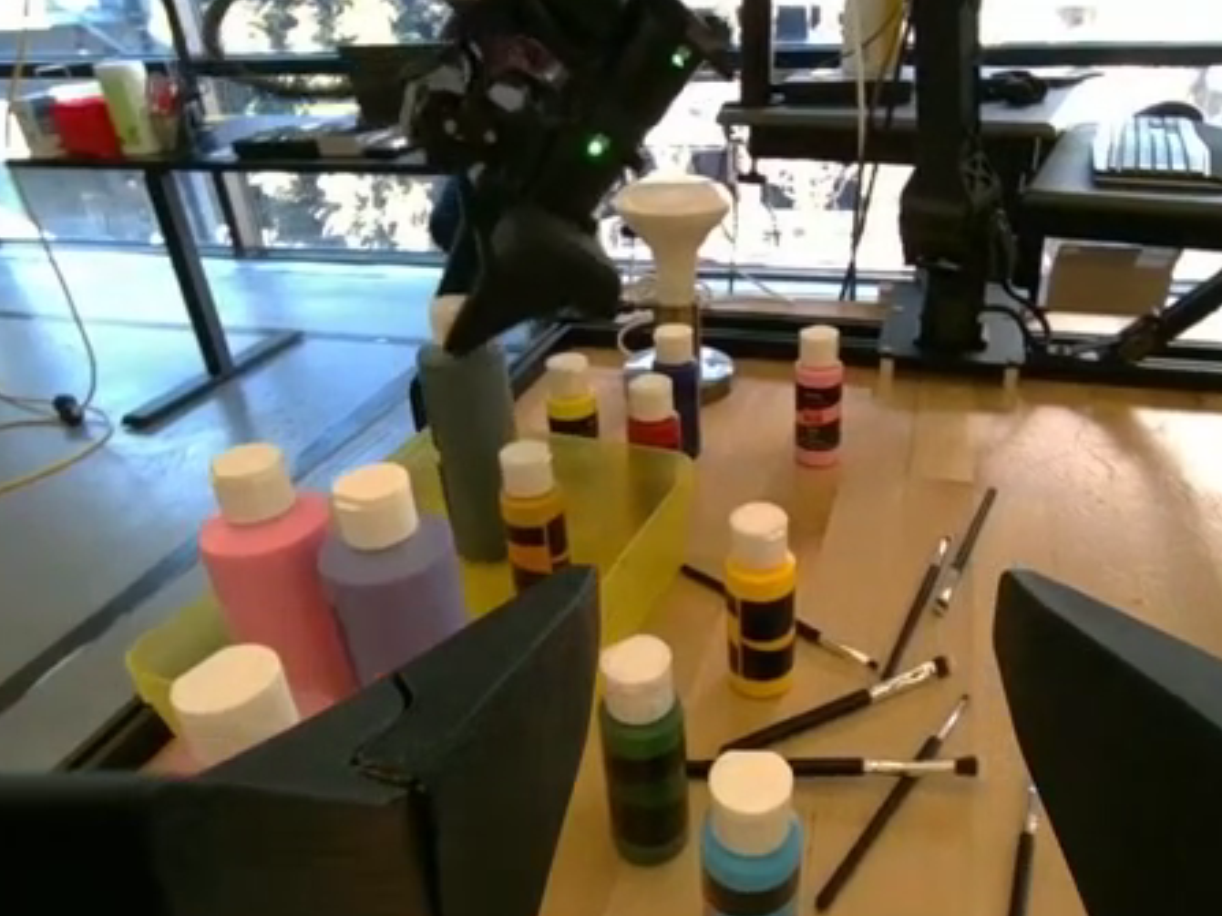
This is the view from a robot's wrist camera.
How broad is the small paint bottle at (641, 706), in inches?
1.3 in
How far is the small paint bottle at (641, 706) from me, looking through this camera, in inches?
12.9 in
